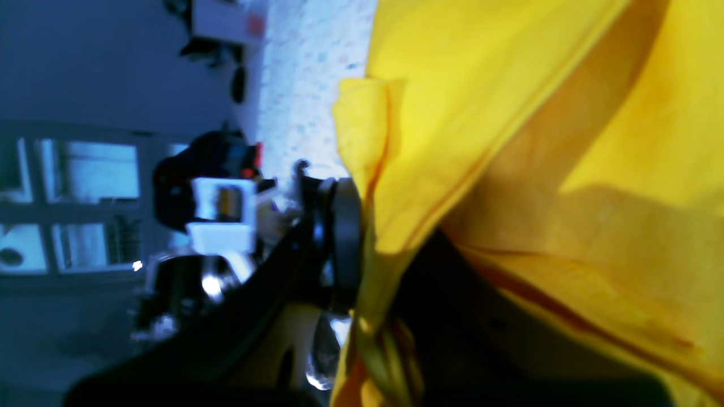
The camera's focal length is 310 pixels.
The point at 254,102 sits 61.2 centimeters from the camera.
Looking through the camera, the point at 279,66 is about 48.7 centimeters away.
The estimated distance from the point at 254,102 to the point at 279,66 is 15.1 centimeters.
